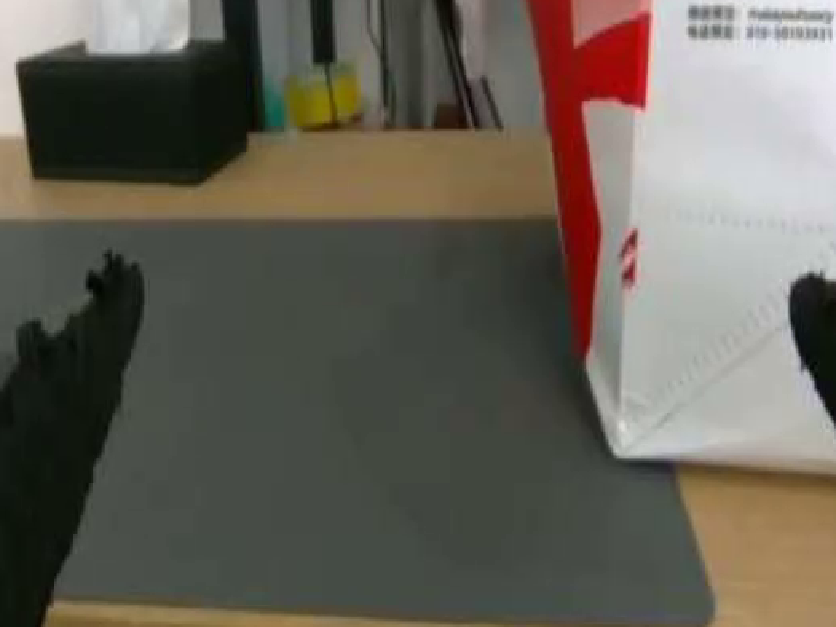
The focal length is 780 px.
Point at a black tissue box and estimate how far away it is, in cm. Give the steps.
Pixel: (161, 118)
Endpoints: (23, 114), (248, 111)
Span in pixels = sqrt((248 - 23)**2 + (114 - 111)**2) = 225 px
Physical span ~ 23.0 cm
Depth = focal length * physical span / span in pixels = 780 * 23.0 / 225 = 79.7 cm
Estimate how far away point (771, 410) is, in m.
0.366
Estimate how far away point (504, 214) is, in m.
0.682
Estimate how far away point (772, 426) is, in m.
0.368
